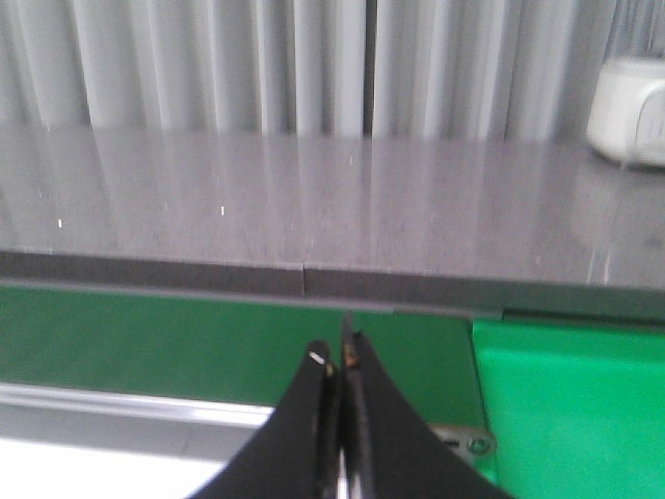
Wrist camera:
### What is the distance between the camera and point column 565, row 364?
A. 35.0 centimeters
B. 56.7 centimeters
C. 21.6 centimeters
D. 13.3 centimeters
B. 56.7 centimeters

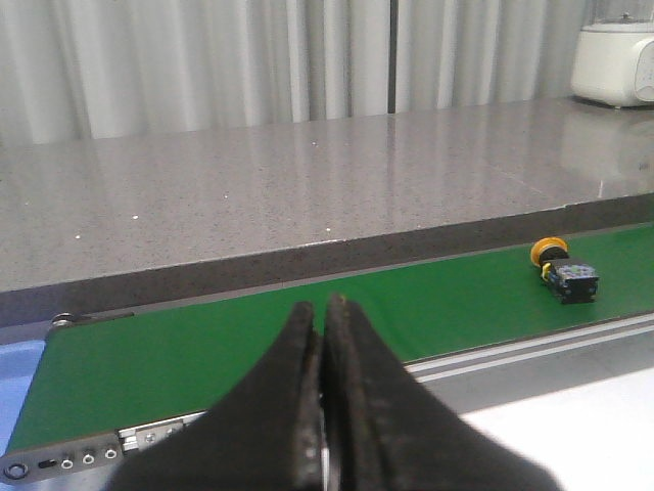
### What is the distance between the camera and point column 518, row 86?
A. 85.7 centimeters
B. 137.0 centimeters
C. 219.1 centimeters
B. 137.0 centimeters

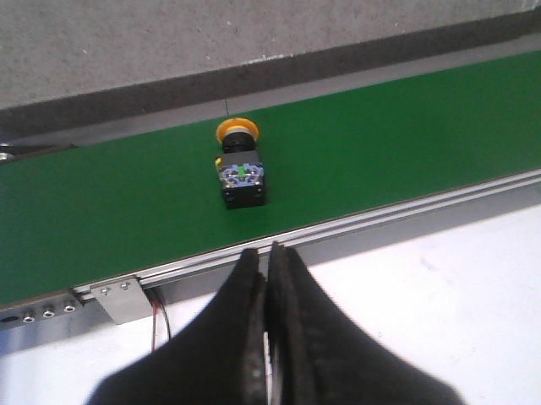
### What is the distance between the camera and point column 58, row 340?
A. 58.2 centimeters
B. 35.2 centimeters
B. 35.2 centimeters

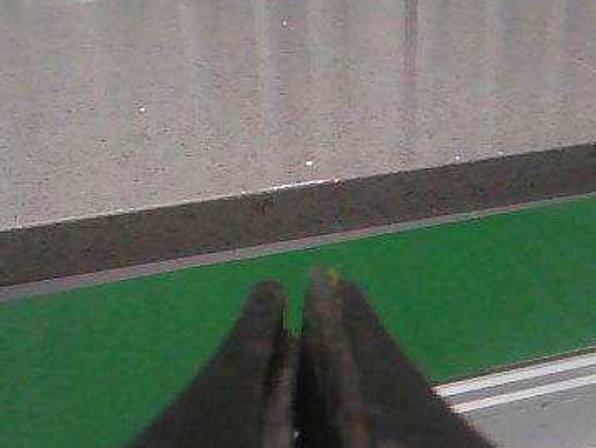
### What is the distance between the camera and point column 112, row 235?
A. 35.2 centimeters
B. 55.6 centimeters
B. 55.6 centimeters

